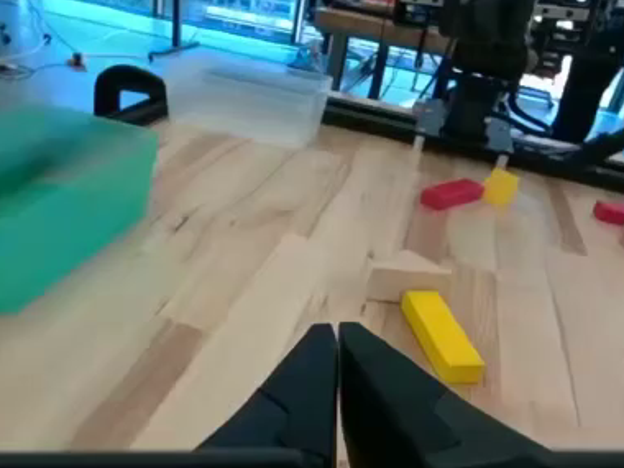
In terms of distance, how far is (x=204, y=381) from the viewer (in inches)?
11.19

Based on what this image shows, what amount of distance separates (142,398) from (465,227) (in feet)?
1.16

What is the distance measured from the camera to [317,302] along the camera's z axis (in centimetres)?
36.8

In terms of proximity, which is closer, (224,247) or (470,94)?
(224,247)

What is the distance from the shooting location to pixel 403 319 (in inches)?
14.46

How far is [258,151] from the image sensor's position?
1.981ft

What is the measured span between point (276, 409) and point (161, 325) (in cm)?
26.8

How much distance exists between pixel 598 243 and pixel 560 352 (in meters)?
0.21

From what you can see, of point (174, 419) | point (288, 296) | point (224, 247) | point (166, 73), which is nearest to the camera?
point (174, 419)

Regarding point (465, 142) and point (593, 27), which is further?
point (465, 142)

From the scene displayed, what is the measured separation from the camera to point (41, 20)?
449.3 cm

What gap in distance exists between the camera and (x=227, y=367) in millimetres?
297

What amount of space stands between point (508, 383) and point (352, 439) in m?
0.27

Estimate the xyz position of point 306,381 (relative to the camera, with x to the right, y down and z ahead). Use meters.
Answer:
(-0.001, 0.021, 0.076)

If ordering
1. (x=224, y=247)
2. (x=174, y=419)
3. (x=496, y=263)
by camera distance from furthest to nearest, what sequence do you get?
(x=496, y=263) → (x=224, y=247) → (x=174, y=419)

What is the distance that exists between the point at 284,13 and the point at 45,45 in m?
1.87

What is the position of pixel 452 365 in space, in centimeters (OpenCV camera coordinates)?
(8.2, 7.7, 31.2)

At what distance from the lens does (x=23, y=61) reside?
3645 millimetres

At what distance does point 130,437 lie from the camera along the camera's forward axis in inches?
9.65

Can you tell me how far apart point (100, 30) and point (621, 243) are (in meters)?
4.90

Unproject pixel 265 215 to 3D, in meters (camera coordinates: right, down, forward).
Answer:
(-0.042, -0.015, 0.468)

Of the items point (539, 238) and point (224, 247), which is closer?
point (224, 247)

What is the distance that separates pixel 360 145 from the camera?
67.7cm
